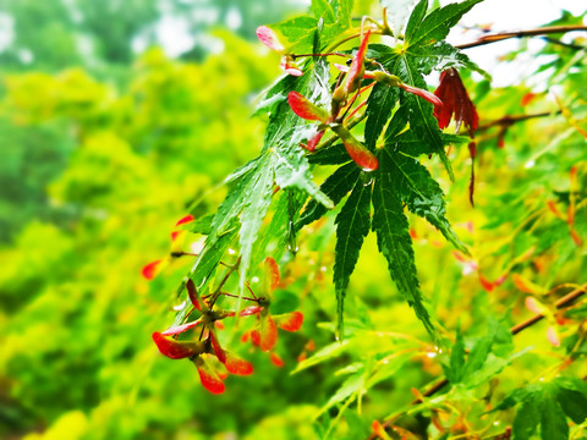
breadth of the cluster of red seeds at pixel <213, 323>	40 millimetres
